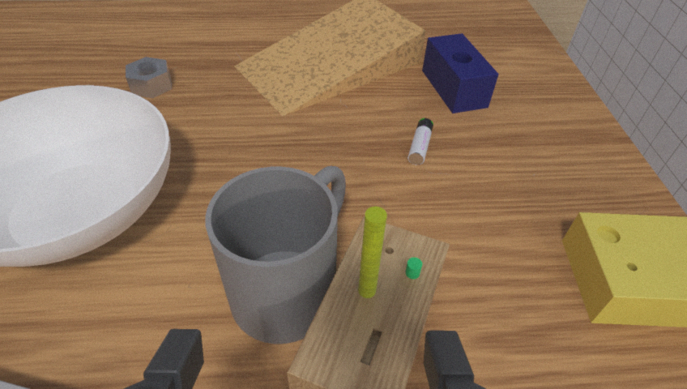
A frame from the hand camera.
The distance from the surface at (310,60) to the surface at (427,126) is 0.152 m.
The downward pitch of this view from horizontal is 47°.
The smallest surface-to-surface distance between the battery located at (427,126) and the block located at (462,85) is 0.037 m.
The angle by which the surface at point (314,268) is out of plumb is 0°.
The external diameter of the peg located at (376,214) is 0.010 m.
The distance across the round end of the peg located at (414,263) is 0.008 m.
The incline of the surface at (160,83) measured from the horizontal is 90°.
